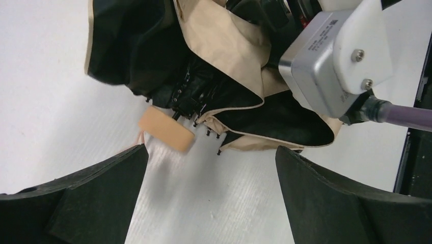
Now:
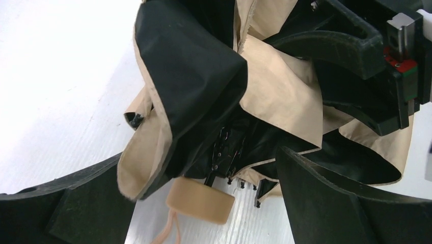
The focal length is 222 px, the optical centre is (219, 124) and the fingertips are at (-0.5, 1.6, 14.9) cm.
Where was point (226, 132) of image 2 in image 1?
[189, 76]
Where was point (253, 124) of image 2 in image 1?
[219, 80]
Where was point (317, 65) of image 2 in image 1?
[270, 33]
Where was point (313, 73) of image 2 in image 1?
[263, 37]
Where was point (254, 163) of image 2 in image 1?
[214, 110]
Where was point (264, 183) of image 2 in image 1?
[227, 136]
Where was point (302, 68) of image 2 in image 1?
[252, 30]
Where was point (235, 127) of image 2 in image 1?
[199, 76]
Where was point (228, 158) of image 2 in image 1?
[191, 100]
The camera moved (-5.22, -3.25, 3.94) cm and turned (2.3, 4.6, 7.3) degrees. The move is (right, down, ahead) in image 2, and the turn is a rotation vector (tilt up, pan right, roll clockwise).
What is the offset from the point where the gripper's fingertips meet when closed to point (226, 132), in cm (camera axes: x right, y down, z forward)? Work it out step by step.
Match in image 1: (189, 76)
Lens distortion: small
Corrected for the turn = (189, 76) rotated by (-2.3, -4.6, -7.3) degrees = (166, 90)
Shift in x = 166 − 226 = -60 px
Pixels from centre = 166 − 219 = -53 px
Depth = (focal length × move right − pixels from centre × move ahead) / shift = (222 × (-5.22) − (-53) × 3.94) / (-60) = (-1158.84 − (-208.82)) / (-60) = -950.02 / (-60) = 15.8 cm
Right of the camera = (x − centre x) × depth / focal length = (226 − 219) × 15.8 / 222 = 0.5 cm
Down from the camera = (y − centre y) × depth / focal length = (132 − 124) × 15.8 / 222 = 0.6 cm
Offset = (right, down, depth) − fingertips = (0.5, 0.6, 15.8) − (-0.5, 1.6, 14.9) = (1.0, -1.0, 0.9) cm
Is that point where the fingertips would close? maybe
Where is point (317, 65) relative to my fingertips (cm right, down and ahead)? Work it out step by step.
Match in image 1: (270, 33)
Lens distortion: small
Corrected for the turn = (270, 33) rotated by (-2.3, -4.6, -7.3) degrees = (240, 40)
Shift in x = 240 − 317 = -77 px
Pixels from centre = 240 − 219 = 21 px
Depth = (focal length × move right − pixels from centre × move ahead) / shift = (222 × (-5.22) − 21 × 3.94) / (-77) = (-1158.84 − 82.74) / (-77) = -1241.58 / (-77) = 16.1 cm
Right of the camera ≈ 7.2 cm
Down from the camera ≈ -4.4 cm
Offset = (right, down, depth) − fingertips = (7.2, -4.4, 16.1) − (-0.5, 1.6, 14.9) = (7.7, -6.0, 1.2) cm
Is that point where the fingertips would close? no
